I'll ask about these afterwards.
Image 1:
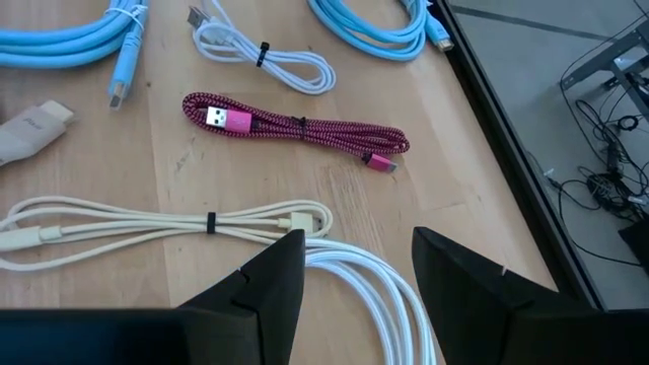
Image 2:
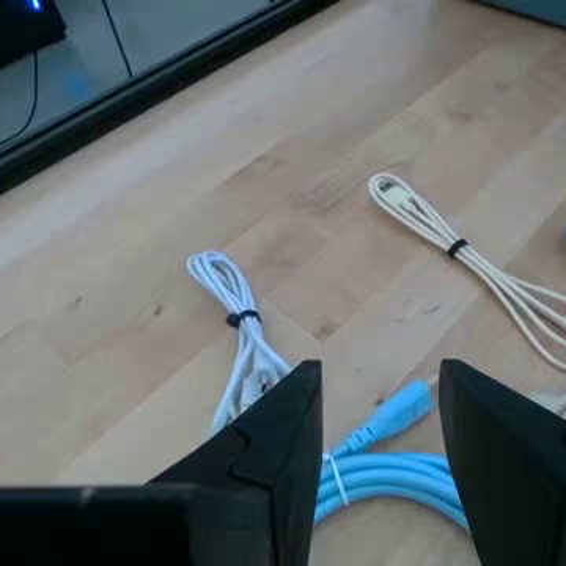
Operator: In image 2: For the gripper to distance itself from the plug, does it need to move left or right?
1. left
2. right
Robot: 1.
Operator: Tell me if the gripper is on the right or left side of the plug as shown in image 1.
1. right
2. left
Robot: 1.
